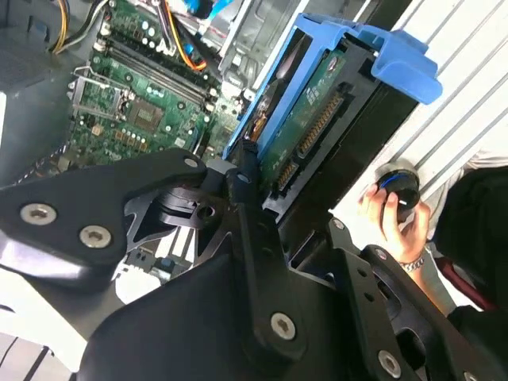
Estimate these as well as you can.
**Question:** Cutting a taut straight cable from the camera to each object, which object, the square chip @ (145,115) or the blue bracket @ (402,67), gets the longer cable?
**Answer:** the square chip

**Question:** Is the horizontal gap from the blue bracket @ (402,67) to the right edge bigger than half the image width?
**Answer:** no

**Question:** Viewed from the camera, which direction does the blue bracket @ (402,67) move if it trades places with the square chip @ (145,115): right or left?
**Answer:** left

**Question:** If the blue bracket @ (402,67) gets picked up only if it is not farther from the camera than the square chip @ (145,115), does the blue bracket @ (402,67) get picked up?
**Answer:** yes

